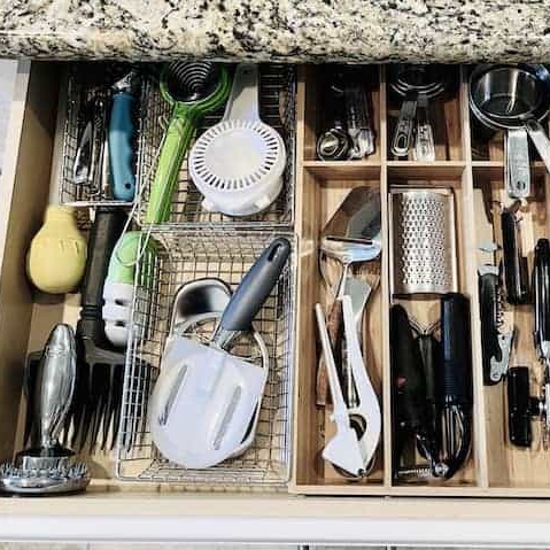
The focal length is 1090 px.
Could you tell me the width of the wire mesh basket at (152, 340)? I need it in cm.
about 14.4 cm
how far the black handled utensil at (97, 345) from the wire mesh basket at (152, 340)
I need it in cm.
about 5.2 cm
Roughly how long would you say the black handled utensil at (97, 345) is? I need it in cm.
about 20.9 cm
Actual length of the wire mesh basket at (152, 340), please. I need it in cm.
about 22.7 cm
